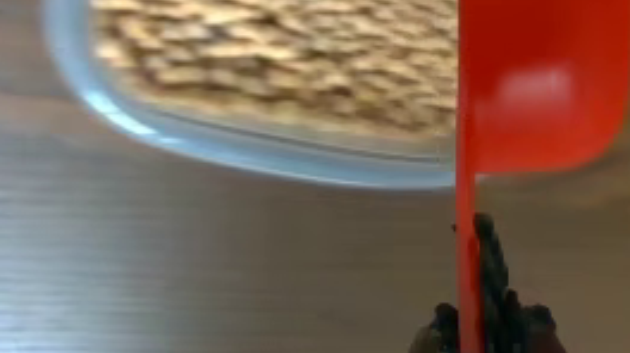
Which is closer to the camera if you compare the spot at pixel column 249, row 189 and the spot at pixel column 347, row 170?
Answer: spot at pixel column 347, row 170
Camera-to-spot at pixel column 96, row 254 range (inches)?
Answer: 13
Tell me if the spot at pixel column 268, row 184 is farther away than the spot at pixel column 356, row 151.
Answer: Yes.
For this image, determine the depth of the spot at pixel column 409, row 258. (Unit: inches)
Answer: 14
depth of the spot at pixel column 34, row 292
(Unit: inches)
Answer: 13
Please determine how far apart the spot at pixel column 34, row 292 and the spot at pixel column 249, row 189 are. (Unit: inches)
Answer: 3
